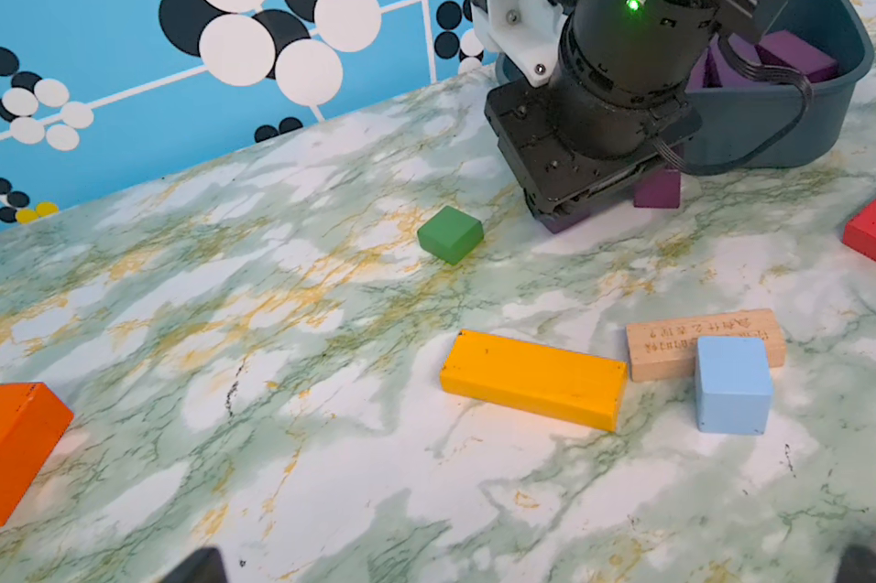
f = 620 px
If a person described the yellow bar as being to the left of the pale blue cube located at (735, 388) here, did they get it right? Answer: yes
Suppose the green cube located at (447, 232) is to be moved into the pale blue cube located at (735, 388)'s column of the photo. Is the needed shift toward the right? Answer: yes
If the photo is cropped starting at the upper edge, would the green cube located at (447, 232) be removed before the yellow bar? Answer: yes
